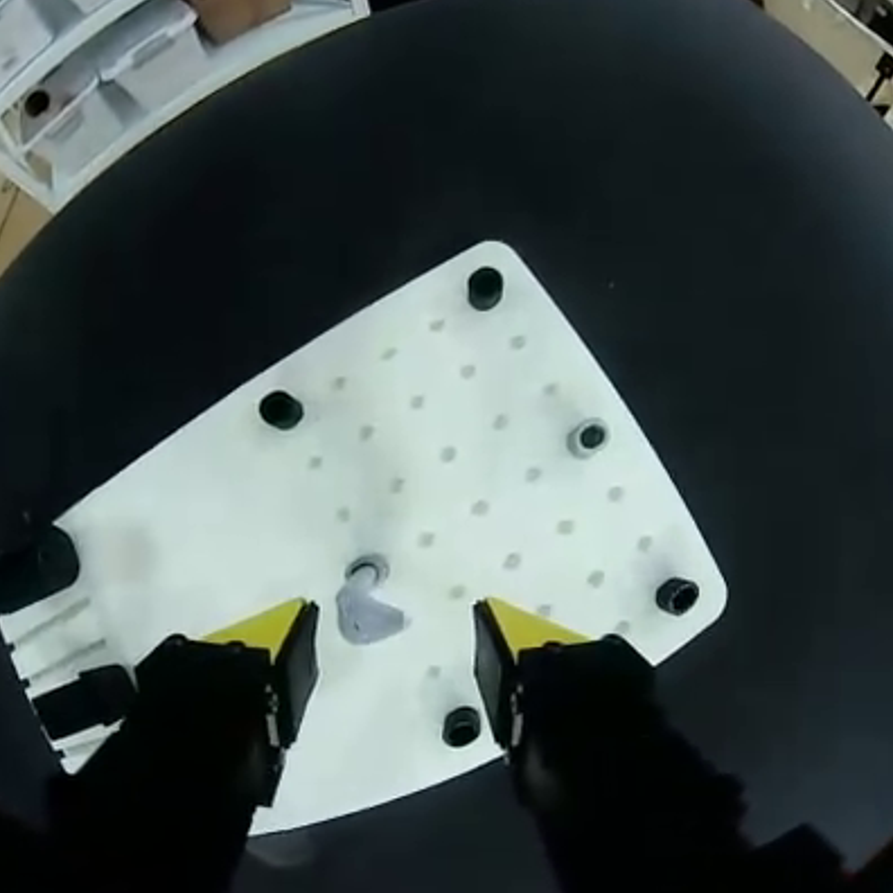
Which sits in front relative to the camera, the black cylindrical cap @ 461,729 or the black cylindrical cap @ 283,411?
the black cylindrical cap @ 461,729

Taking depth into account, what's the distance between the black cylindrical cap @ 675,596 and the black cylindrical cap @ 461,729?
80 mm

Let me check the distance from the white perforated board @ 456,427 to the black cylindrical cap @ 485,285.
48 mm

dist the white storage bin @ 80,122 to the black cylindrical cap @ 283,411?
1446 mm

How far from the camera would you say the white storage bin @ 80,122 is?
881 mm

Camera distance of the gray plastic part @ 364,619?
117 mm

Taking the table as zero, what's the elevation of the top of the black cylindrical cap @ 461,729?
18 mm

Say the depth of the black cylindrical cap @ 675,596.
130 mm

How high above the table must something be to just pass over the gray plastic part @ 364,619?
38 mm

